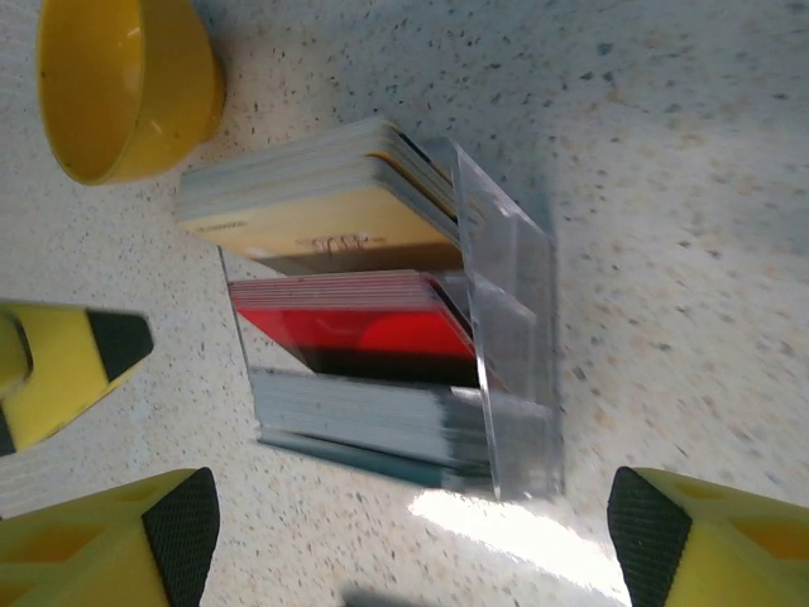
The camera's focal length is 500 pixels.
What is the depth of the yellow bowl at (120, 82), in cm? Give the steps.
Actual span ~ 10.0 cm
Edge pixels: (38, 92), (224, 92)
Span in pixels = 224 - 38 = 186 px
Depth = focal length * actual span / span in pixels = 500 * 10.0 / 186 = 26.9 cm
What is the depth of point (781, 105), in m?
0.132
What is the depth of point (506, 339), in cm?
14.8
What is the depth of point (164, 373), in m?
0.326
